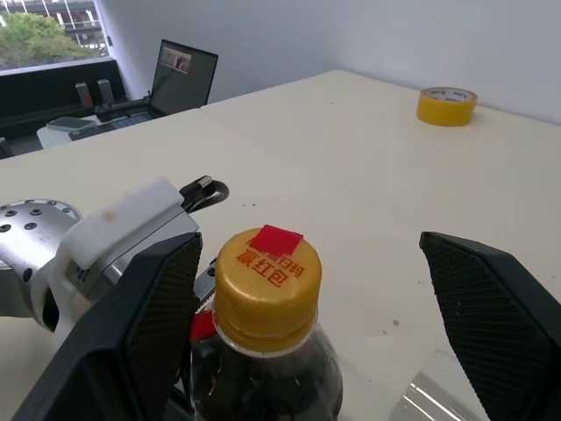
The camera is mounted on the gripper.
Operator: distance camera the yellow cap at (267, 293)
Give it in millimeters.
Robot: Estimated at 83 mm.
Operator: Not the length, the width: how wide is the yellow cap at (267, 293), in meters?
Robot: Probably around 0.026 m.
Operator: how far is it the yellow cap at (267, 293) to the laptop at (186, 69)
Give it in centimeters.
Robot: Around 91.3 cm, point to point.
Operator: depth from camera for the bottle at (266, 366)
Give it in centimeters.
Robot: It's 9.3 cm away.
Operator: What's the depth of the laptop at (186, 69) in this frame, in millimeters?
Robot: Depth: 879 mm.
